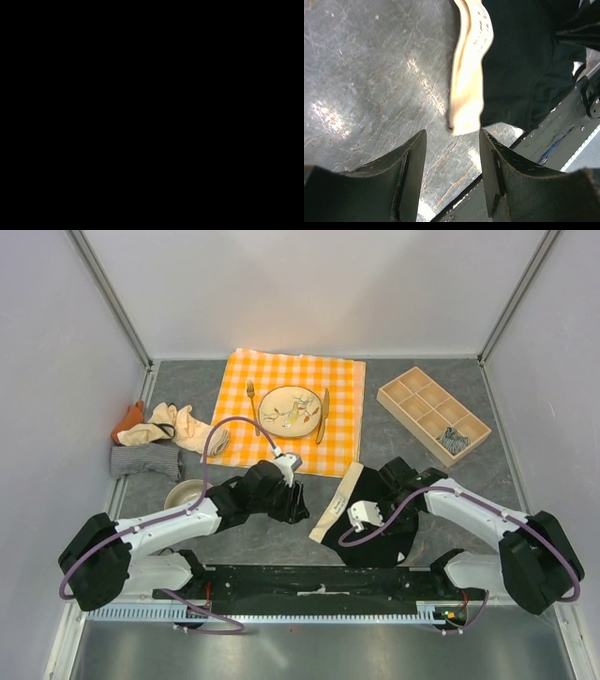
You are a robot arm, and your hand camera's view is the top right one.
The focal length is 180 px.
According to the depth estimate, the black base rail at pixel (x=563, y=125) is 31 centimeters from the camera.
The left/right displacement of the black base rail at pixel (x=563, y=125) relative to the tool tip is 19 centimeters to the right.
